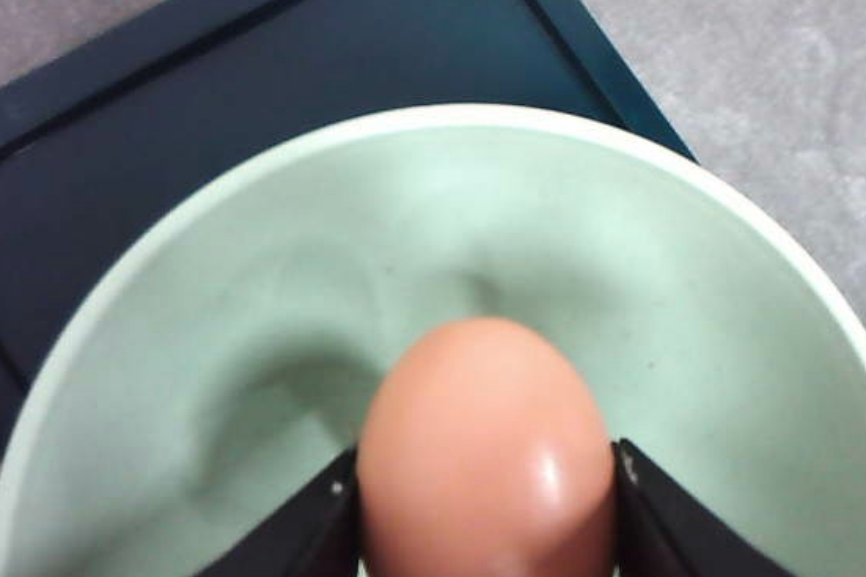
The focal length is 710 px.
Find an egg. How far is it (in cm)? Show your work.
Location: (486, 461)
Edge pixels: (360, 495), (613, 495)
Size in the image = 613 - 360 = 253 px
True size: about 3.8 cm
Distance from the camera = focal length * true size / size in the image = 710 * 3.8 / 253 = 10.7 cm
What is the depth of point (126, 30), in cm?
16.5
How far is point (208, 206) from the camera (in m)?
0.107
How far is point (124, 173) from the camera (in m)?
0.162
